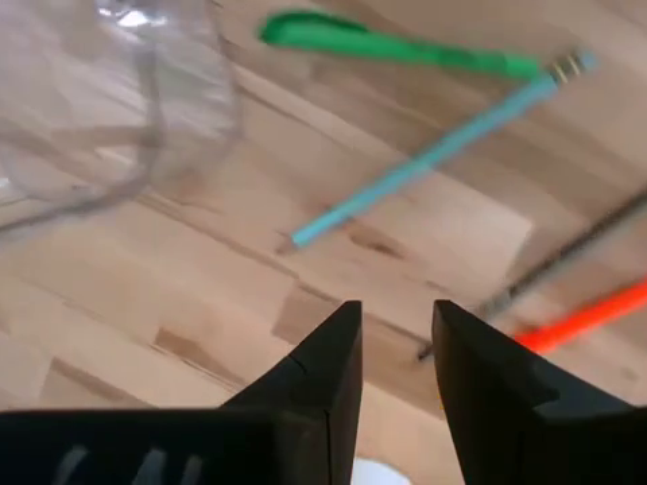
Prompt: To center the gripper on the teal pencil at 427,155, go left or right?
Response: Right, as far as I can tell.

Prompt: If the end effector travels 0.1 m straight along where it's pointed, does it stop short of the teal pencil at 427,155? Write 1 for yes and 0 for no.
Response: 1

